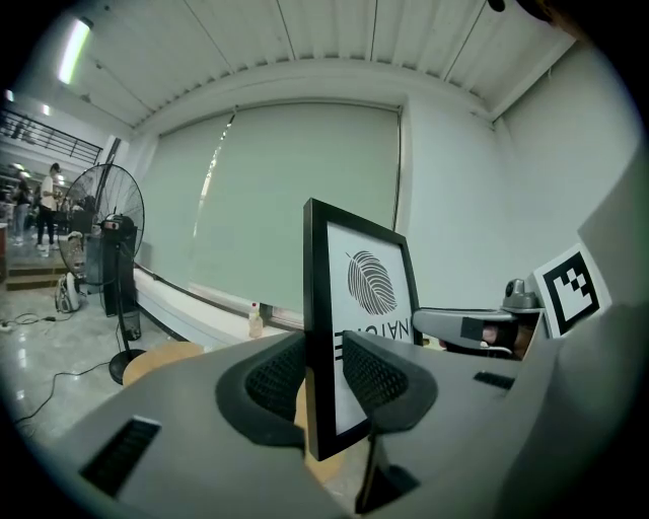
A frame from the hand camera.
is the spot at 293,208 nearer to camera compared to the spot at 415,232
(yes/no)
no
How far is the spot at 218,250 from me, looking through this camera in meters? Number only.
1.44
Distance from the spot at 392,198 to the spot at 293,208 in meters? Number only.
0.91
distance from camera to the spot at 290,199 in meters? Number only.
1.36
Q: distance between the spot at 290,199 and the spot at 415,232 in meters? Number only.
1.11
